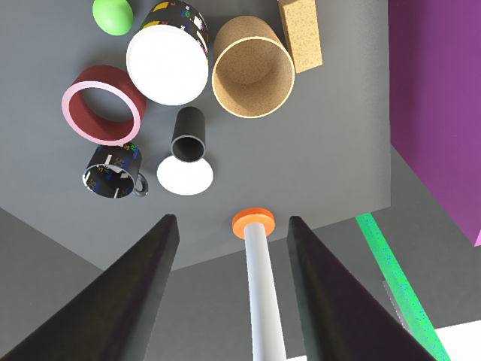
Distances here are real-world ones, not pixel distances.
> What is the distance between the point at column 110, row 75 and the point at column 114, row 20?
69 mm
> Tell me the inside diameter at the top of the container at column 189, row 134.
40 mm
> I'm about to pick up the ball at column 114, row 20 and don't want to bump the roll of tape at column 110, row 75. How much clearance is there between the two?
47 mm
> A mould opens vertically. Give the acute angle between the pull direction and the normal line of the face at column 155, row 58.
0 deg
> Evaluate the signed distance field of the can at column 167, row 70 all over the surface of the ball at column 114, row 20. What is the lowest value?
11 mm
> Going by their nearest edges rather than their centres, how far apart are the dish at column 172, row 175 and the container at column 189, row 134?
32 mm
